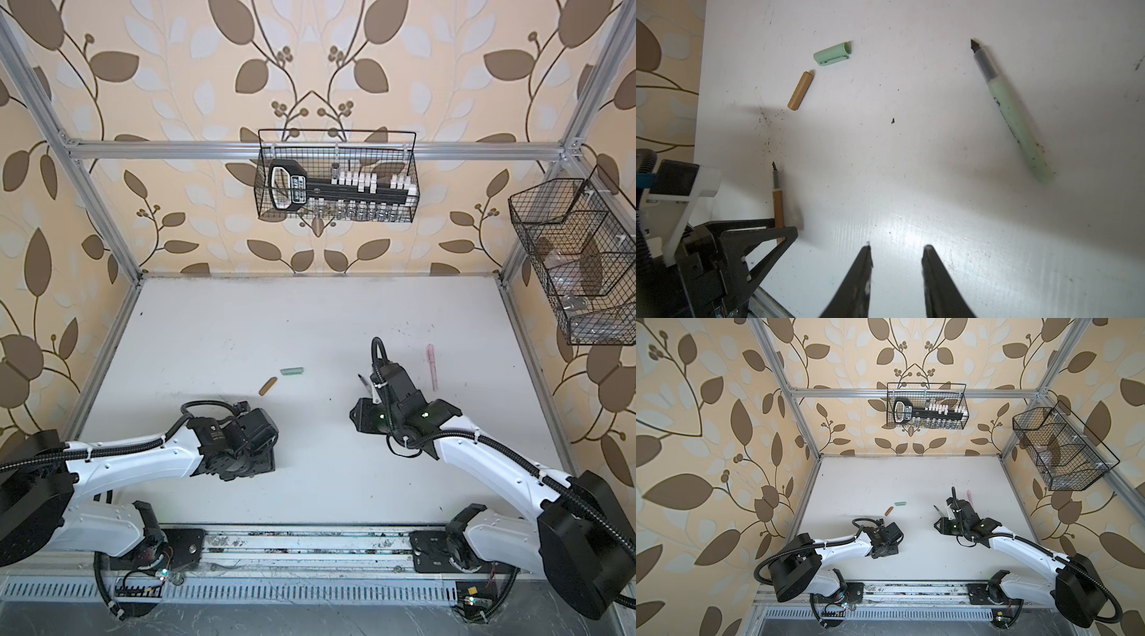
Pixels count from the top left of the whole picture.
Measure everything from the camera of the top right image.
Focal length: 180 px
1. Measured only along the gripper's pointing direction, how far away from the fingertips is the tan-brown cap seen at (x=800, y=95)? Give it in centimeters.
20.7 cm
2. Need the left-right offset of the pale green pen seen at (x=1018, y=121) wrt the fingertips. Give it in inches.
right 3.7 in
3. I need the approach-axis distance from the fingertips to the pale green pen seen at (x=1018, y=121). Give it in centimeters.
6.9 cm
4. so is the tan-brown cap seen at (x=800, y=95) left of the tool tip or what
yes
